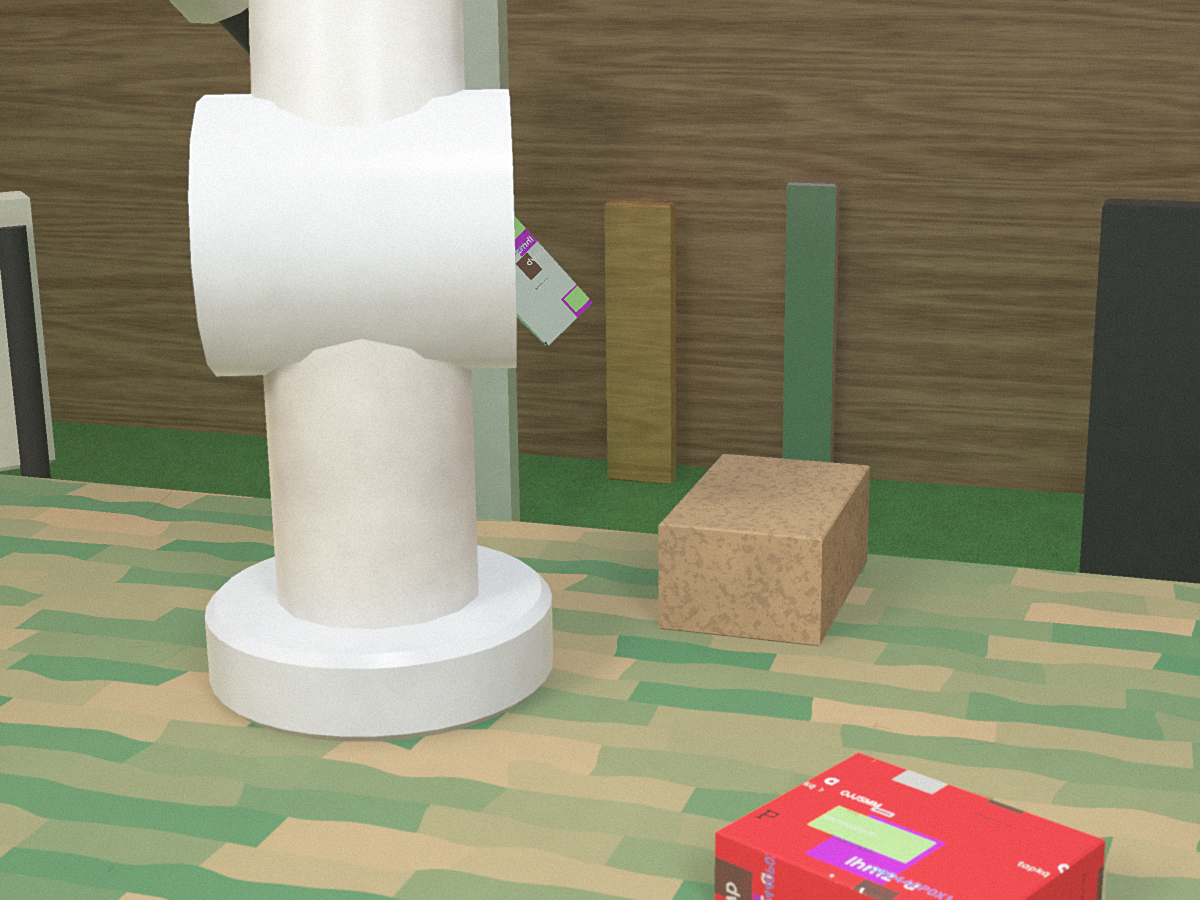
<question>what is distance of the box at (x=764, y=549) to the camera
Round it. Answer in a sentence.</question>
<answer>Looking through the camera, the box at (x=764, y=549) is about 0.8 metres away.</answer>
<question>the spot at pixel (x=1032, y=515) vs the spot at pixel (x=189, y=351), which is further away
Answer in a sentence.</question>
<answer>Of the spot at pixel (x=1032, y=515) and the spot at pixel (x=189, y=351), the camera is farther from the spot at pixel (x=189, y=351).</answer>
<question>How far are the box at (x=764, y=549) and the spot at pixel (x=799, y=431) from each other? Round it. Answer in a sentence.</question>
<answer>The spot at pixel (x=799, y=431) lies at a distance from the box at (x=764, y=549) of about 2.9 metres.</answer>
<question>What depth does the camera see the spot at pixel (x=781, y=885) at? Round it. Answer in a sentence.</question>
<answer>The range from the camera to the spot at pixel (x=781, y=885) is 0.6 metres.</answer>
